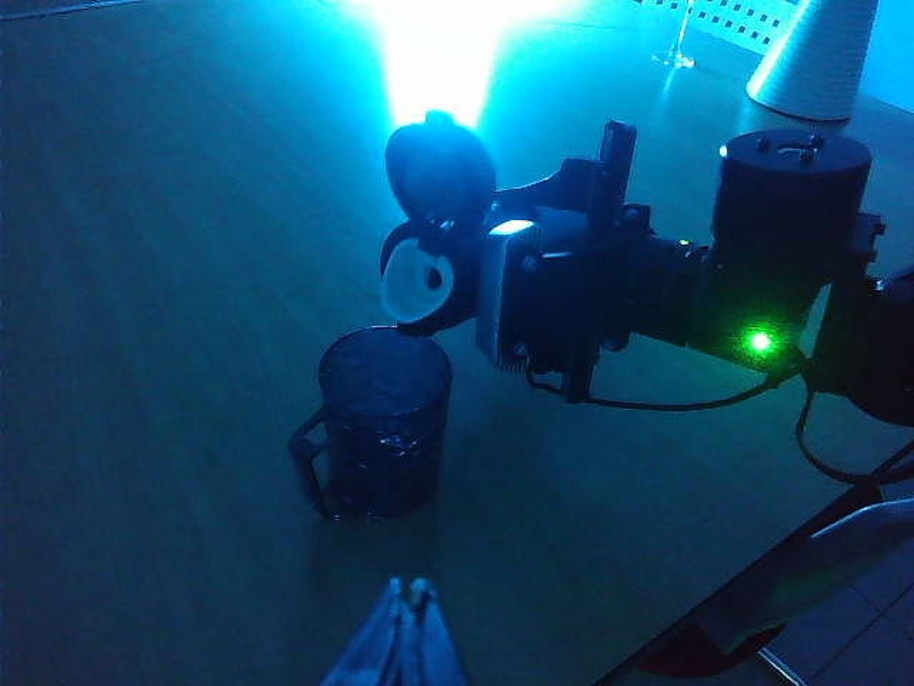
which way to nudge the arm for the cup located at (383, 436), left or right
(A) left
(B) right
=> (A)
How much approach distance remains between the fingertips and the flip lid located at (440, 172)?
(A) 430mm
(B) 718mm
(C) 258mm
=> (C)
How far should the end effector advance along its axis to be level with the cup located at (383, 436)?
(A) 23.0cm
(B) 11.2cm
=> (A)
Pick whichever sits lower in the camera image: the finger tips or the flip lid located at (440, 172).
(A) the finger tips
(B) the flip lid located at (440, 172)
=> (A)
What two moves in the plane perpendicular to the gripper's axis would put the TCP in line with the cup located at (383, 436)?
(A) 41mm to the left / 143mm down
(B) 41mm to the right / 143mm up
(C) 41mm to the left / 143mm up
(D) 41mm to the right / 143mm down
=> (A)
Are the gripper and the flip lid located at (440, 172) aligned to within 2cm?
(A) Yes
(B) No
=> (A)
